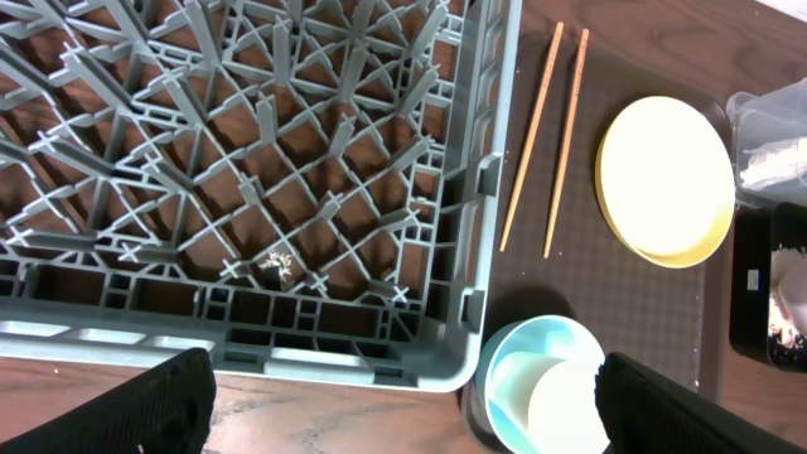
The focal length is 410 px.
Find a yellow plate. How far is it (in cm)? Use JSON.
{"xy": [665, 178], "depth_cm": 45.1}
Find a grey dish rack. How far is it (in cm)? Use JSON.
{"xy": [110, 300], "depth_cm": 28.8}
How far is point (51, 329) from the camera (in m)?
0.226
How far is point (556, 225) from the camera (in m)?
0.410
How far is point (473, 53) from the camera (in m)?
0.356
